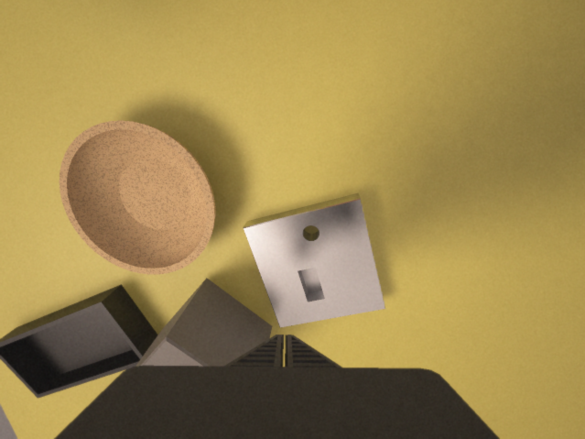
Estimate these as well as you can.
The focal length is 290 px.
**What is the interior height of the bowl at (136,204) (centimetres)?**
1.9 centimetres.

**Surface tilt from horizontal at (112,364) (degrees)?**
90 deg.

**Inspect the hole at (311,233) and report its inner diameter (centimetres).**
1.0 centimetres.

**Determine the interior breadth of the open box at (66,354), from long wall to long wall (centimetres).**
4.6 centimetres.

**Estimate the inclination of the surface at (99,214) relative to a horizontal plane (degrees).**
45 deg.

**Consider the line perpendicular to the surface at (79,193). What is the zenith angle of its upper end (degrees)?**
61 deg.

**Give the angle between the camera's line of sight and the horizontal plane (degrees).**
69 deg.

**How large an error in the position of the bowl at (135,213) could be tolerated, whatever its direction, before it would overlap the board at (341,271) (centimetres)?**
1.6 centimetres.

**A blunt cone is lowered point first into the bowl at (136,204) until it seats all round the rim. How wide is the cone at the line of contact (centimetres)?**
7.7 centimetres.

